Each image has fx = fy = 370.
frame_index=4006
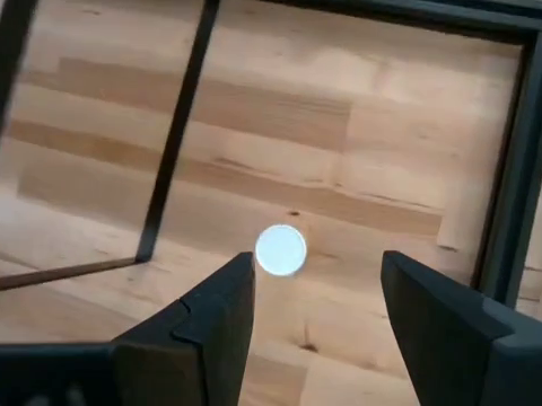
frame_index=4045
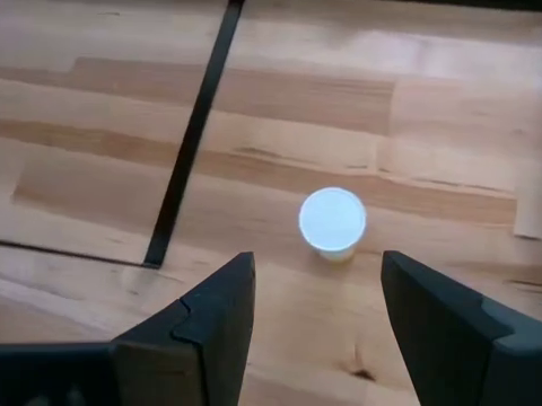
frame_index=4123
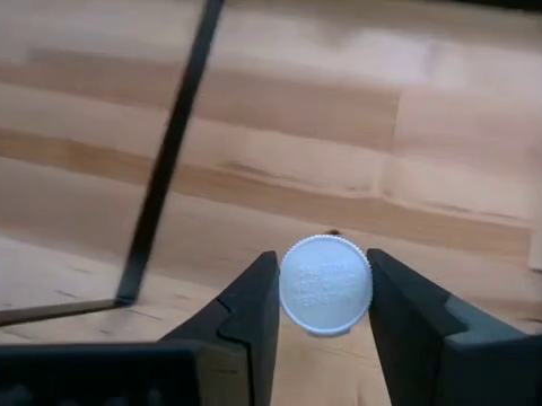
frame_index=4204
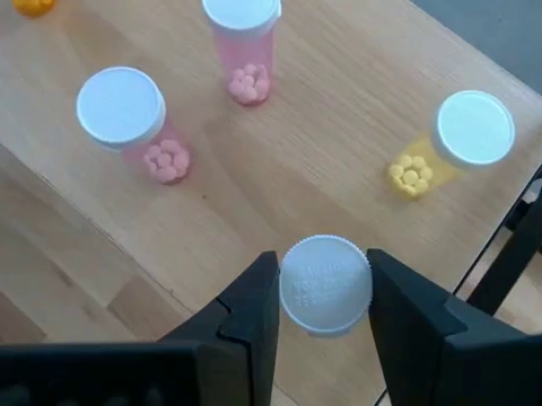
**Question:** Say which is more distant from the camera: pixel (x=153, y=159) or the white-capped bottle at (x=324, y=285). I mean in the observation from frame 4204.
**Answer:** Pixel (x=153, y=159)

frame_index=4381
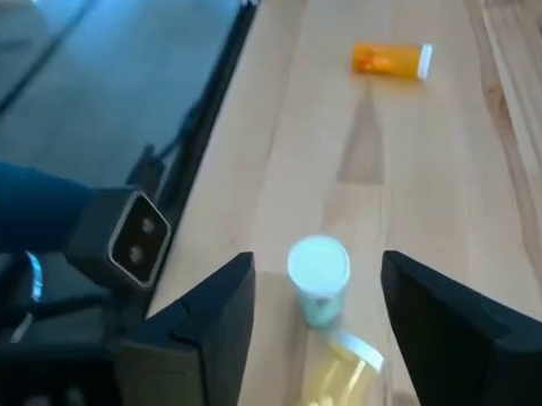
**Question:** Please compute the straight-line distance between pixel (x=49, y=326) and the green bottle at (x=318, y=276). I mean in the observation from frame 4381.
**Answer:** 0.171m

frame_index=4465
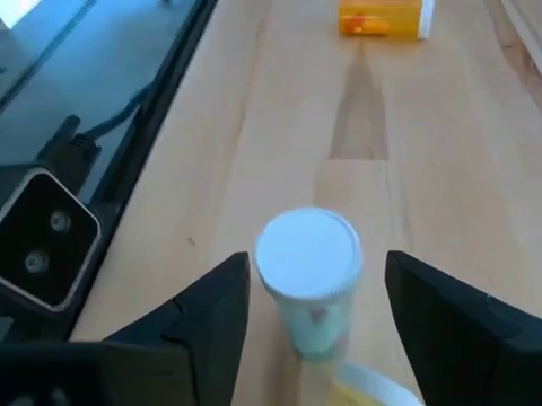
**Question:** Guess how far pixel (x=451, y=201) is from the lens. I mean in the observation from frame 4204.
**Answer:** 0.174m

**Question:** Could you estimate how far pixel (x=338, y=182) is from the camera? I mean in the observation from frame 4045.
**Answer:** 0.214m

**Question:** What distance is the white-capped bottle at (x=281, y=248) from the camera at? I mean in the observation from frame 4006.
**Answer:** 0.188m

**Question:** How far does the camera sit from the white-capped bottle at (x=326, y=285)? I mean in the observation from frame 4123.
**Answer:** 0.097m

